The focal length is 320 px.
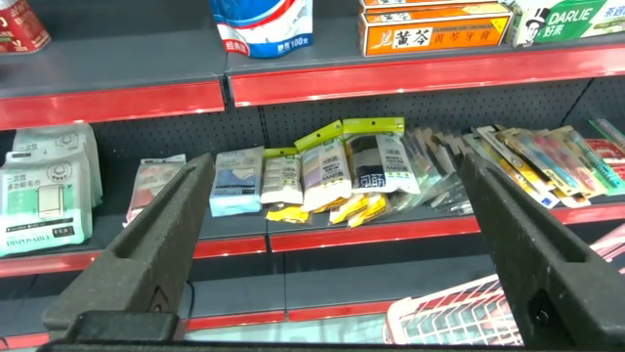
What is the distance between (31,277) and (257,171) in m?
0.917

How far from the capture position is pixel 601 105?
916 millimetres

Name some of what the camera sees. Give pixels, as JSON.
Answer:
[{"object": "wire cart", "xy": [449, 313]}]

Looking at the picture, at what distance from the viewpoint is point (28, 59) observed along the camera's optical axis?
0.461 meters

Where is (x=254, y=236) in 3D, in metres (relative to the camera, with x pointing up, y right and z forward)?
(-0.132, -0.123, 0.725)

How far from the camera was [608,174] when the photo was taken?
2.713 feet

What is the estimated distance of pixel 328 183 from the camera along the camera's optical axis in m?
0.711

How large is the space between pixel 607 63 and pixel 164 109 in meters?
0.588

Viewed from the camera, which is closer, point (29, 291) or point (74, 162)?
point (74, 162)

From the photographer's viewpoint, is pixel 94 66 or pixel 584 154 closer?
pixel 94 66

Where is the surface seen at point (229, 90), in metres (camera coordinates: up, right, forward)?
(0.114, -0.104, 0.418)

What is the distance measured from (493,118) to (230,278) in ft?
3.088

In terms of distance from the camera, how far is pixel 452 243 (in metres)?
1.109

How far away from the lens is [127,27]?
1.697 feet

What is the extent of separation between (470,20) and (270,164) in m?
0.545

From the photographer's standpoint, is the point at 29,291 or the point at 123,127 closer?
the point at 123,127

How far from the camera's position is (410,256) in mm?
1090

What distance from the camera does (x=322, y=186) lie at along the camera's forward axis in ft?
2.349
